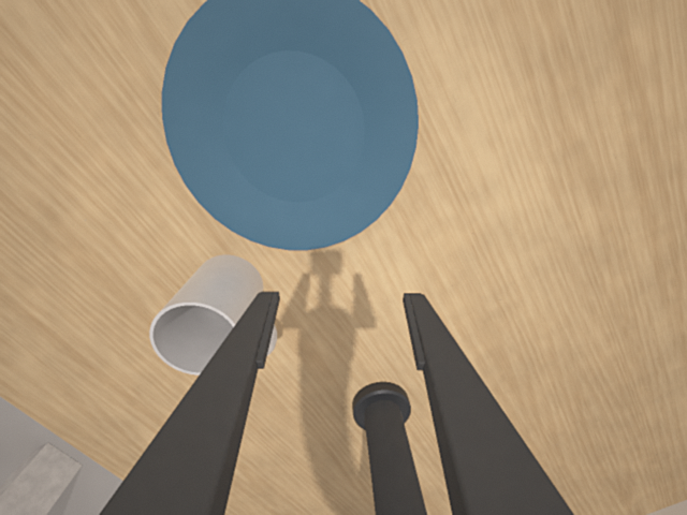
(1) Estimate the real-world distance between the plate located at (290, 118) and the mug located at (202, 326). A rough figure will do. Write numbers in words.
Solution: two hundred fifty-eight millimetres
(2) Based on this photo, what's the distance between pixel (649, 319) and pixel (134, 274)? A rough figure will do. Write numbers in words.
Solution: seven hundred fourteen millimetres
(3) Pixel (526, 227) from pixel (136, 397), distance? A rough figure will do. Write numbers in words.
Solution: five hundred ninety-five millimetres
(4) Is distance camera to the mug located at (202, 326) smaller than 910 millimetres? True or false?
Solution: true
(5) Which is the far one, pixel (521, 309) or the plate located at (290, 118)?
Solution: pixel (521, 309)
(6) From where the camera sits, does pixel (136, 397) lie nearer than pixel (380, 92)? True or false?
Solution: false
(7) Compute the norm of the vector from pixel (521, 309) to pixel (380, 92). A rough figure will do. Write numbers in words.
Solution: three hundred forty-three millimetres
